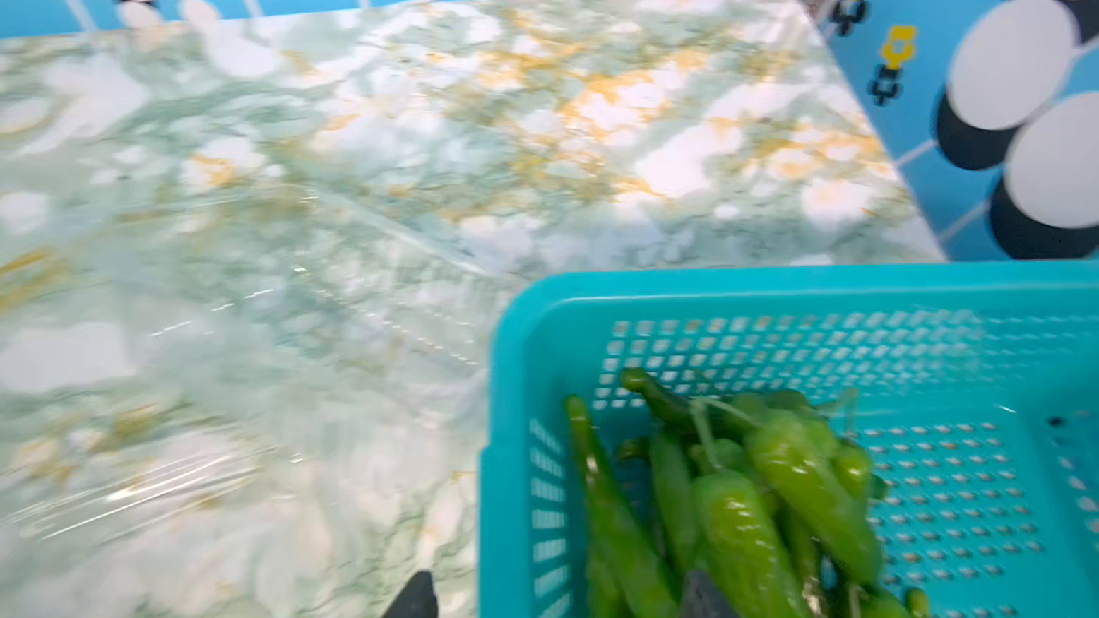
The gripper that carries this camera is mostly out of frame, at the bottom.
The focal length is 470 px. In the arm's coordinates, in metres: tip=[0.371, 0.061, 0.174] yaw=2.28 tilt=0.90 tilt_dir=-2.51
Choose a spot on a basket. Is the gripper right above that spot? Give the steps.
Basket: at (868, 293)
Spot straight below the gripper: (528, 587)
Offset right in the picture ≈ 0.136 m
Offset up in the picture ≈ 0.100 m
Picture right, in the arm's axes = (cos(yaw), sin(yaw)) = (cos(2.28), sin(2.28)) = (-0.651, 0.759)
Picture up, in the arm's axes = (-sin(yaw), cos(yaw)) = (-0.759, -0.651)
Move = offset right × picture right + offset up × picture up = 0.136 × (-0.651, 0.759) + 0.100 × (-0.759, -0.651) = (-0.164, 0.038) m
Goal = tip + move = (0.371, 0.061) + (-0.164, 0.038) = (0.207, 0.099) m
Length of the move = √((-0.164)² + 0.038²) = 0.168 m
Lined up (within 0.02 m)? 0.168 ≥ 0.02, so no
